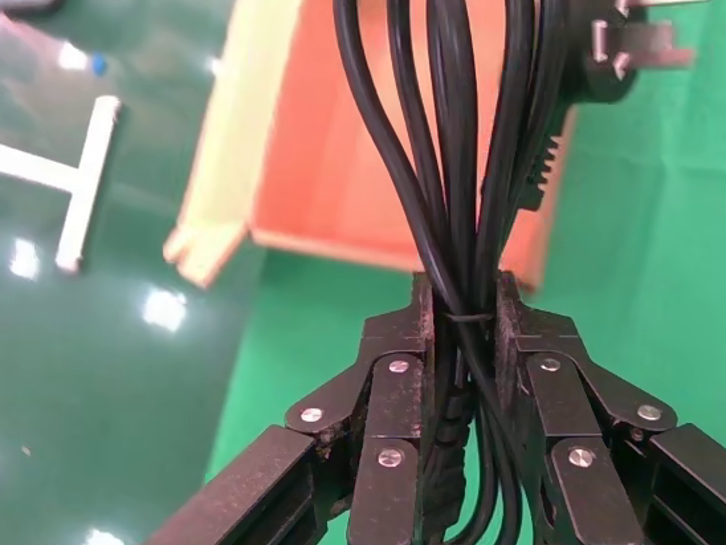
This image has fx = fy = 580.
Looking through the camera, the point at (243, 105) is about 481 mm away.
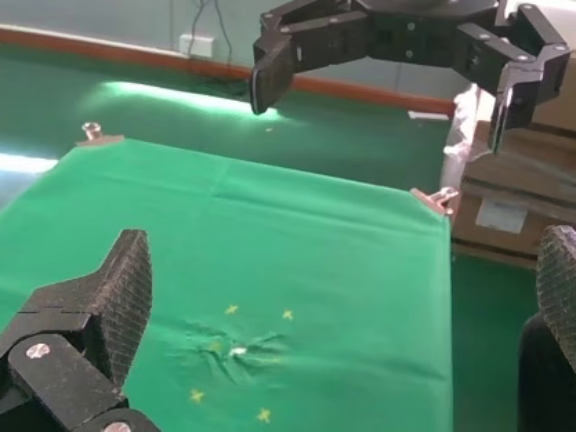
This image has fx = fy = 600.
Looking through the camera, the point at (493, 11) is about 303 mm away.
